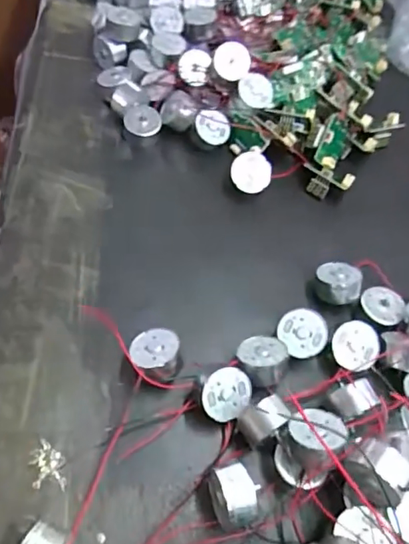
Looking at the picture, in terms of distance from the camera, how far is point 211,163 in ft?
1.084

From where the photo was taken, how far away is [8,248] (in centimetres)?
26.6

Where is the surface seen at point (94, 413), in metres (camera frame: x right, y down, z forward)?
(-0.050, 0.064, 0.231)

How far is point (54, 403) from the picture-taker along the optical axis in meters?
0.231

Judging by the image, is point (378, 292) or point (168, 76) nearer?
point (378, 292)

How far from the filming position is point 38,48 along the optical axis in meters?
0.362

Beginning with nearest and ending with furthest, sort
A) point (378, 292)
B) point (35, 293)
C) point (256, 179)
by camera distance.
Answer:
point (35, 293) < point (378, 292) < point (256, 179)

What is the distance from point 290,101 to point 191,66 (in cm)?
6.9

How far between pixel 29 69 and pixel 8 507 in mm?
281

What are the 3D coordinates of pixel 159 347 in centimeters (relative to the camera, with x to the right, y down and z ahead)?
(-2.1, 3.5, 23.7)

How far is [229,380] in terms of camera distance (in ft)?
0.755

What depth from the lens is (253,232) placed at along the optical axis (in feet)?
1.026

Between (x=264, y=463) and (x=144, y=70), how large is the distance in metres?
0.263

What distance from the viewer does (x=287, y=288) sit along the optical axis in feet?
1.000

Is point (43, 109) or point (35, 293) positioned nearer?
point (35, 293)

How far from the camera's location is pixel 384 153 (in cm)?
36.5

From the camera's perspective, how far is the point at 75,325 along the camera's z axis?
0.811 feet

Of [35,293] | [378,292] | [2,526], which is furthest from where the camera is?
[378,292]

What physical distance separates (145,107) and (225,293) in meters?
0.136

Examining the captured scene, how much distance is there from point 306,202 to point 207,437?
16.4 centimetres

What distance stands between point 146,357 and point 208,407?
0.036m

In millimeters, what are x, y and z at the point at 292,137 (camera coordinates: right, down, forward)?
(57, -87, 333)
